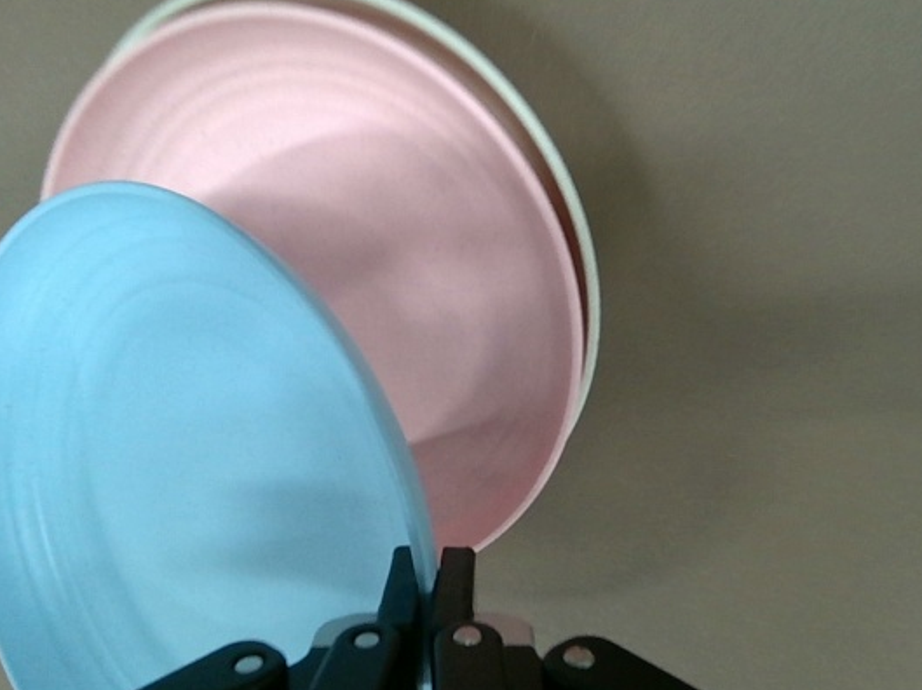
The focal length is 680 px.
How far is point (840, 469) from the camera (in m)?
0.22
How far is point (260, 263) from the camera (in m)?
0.17
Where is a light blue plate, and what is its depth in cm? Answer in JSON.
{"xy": [185, 476], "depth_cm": 21.1}
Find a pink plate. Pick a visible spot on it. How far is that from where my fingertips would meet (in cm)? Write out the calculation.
Where the fingertips would meet: at (434, 584), depth ≈ 16.4 cm
Pink plate: at (441, 300), depth ≈ 22.3 cm
Ahead = object depth - fingertip depth = 22.3 - 16.4 = 5.9 cm
Right of the fingertips ≈ -0.1 cm
Down from the fingertips ≈ -7.2 cm
Distance = sqrt(ahead^2 + right^2 + down^2) = sqrt(5.9^2 + (-0.1)^2 + (-7.2)^2) = 9.3 cm
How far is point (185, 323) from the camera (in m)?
0.19
